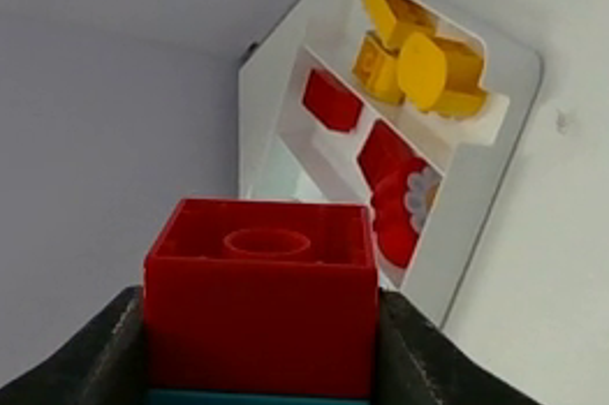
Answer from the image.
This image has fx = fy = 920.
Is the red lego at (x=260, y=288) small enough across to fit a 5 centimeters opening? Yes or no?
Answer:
yes
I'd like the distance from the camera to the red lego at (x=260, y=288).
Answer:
about 0.125 meters
